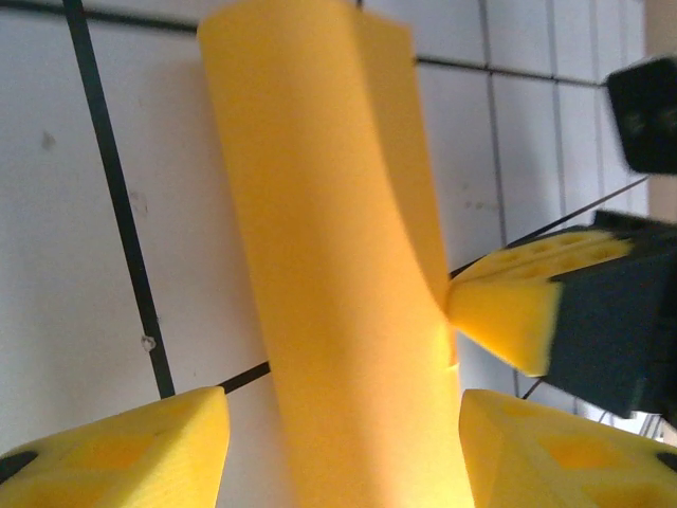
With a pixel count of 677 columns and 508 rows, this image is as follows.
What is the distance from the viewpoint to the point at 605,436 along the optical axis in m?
0.069

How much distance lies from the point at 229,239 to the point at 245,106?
3.8 cm

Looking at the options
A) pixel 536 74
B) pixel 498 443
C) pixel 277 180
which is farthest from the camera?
pixel 536 74

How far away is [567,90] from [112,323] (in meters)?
0.341

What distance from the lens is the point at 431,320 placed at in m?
0.146

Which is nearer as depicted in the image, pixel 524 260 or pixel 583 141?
pixel 524 260

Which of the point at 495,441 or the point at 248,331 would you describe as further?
the point at 248,331

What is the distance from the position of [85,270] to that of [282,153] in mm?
55

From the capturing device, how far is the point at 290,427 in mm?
136

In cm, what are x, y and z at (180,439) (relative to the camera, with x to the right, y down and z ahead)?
(-2.6, 3.0, 6.8)

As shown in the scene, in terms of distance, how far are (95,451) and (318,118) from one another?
8.7 cm

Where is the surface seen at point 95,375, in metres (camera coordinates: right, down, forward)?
(-0.057, 0.028, 0.098)

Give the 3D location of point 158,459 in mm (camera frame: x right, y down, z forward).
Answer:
(-27, 31, 62)

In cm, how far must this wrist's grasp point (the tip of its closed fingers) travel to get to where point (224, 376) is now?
4.4

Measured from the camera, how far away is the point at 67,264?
94 millimetres

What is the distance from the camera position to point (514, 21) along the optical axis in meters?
0.247

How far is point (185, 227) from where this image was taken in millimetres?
113

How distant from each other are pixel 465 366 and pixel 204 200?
0.528ft

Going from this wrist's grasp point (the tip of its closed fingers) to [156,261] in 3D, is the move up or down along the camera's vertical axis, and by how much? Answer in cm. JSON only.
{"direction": "up", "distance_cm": 3.3}

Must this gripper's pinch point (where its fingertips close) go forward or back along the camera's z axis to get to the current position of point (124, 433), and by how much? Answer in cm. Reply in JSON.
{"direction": "back", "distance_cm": 2.2}

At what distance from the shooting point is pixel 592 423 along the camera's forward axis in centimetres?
7.2

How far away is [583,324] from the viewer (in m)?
0.132

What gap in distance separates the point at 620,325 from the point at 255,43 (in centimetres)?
13.6

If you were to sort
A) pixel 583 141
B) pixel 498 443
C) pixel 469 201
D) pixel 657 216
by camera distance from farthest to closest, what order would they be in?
pixel 657 216 → pixel 583 141 → pixel 469 201 → pixel 498 443

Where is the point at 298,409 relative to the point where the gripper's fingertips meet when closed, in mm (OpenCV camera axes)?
(-13, 14, 39)

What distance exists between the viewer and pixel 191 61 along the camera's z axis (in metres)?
0.113

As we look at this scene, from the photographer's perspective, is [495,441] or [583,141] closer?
[495,441]
